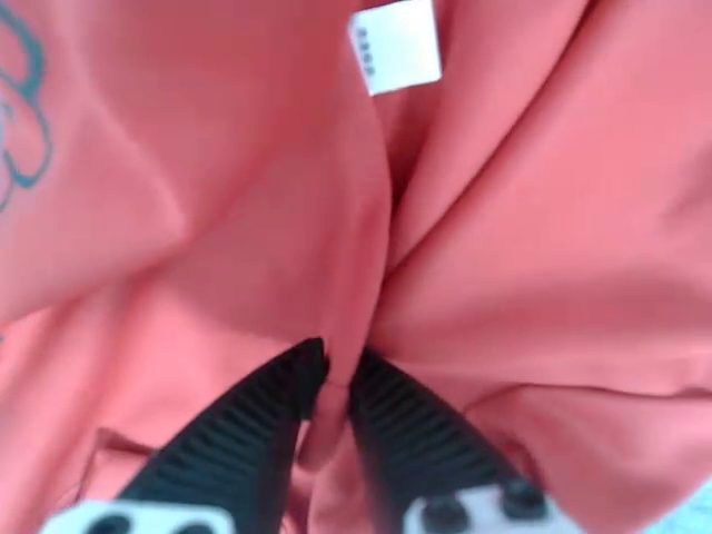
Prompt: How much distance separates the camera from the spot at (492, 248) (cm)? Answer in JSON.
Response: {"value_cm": 11.9}

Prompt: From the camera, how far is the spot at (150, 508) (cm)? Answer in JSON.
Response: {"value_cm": 7.5}

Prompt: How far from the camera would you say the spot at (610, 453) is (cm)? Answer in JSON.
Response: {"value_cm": 13.8}

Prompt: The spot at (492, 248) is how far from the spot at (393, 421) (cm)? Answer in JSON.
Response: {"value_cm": 4.7}

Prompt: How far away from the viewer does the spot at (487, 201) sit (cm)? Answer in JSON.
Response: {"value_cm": 11.4}

